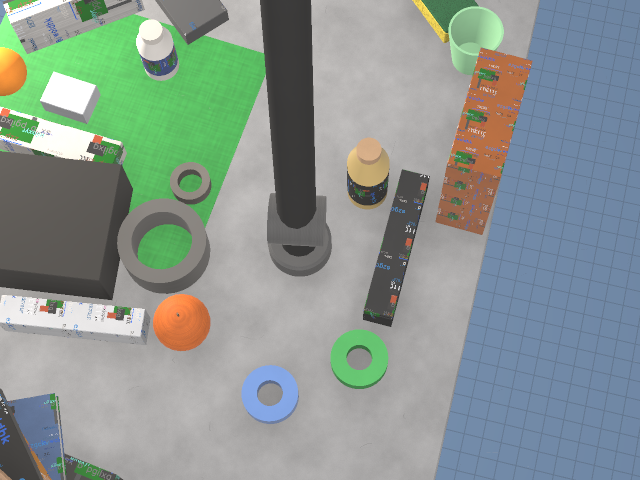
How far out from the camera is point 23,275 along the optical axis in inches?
59.33

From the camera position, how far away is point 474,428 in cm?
236.3

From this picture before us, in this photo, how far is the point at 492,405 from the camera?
2376 millimetres

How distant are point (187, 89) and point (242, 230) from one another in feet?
0.708

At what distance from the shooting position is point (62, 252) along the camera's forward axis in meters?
1.498

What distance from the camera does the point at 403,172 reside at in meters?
1.566

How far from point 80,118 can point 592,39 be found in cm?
135.8

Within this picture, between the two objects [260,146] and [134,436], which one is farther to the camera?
[260,146]

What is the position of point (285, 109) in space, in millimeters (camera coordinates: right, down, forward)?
(-35, -131, 1243)

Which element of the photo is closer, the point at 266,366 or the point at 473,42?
the point at 266,366

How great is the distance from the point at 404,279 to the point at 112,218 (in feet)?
1.228

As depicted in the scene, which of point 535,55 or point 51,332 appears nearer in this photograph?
point 51,332

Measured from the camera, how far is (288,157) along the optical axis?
4.334ft

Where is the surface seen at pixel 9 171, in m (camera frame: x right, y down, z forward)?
(-0.386, -0.085, 1.533)

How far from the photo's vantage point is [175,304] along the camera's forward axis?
4.921ft

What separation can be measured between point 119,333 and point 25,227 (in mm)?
173

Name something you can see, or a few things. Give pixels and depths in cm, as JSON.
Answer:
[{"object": "bottle", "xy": [157, 50], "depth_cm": 159.3}]

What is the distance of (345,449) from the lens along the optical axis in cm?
150.2
